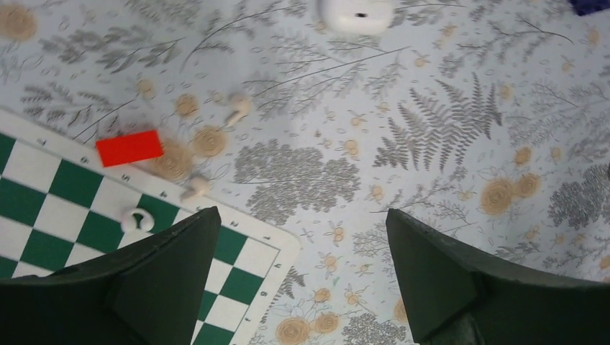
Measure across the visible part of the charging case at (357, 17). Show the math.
True size ≈ 6.5 cm
Edge pixels: (322, 17), (392, 17)
Size in pixels = 392 − 322 = 70 px
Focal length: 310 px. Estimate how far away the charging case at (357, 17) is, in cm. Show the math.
Depth = focal length × true size / size in pixels = 310 × 6.5 / 70 = 28.8 cm
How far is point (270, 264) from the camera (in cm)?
33.6
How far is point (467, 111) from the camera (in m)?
0.335
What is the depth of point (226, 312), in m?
0.341
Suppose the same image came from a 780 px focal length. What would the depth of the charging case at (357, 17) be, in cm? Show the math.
Depth = focal length × true size / size in pixels = 780 × 6.5 / 70 = 72.4 cm
